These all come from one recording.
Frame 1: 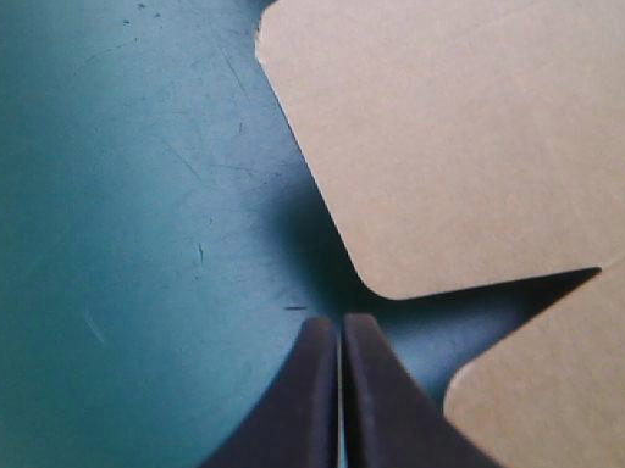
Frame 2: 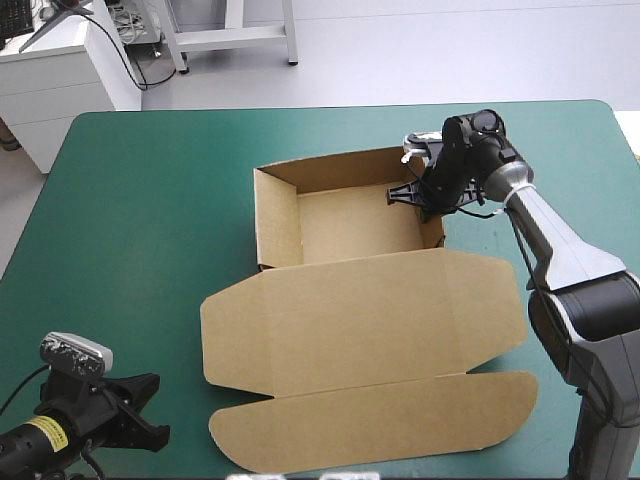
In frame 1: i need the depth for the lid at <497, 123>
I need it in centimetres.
around 20.8 cm
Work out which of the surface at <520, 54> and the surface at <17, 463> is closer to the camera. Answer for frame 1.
the surface at <520, 54>
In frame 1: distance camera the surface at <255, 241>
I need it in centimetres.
around 29.3 cm
